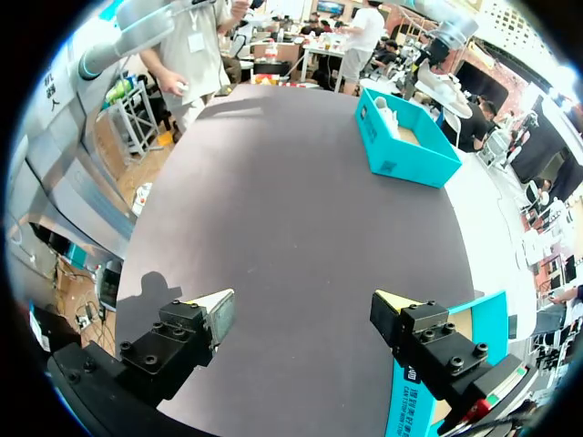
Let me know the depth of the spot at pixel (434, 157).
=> about 44.4 centimetres
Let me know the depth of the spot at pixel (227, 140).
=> about 53.2 centimetres
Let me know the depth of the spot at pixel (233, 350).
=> about 28.2 centimetres
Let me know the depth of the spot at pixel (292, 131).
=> about 58.6 centimetres
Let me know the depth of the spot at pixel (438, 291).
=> about 38.3 centimetres
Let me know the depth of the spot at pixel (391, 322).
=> about 8.1 centimetres
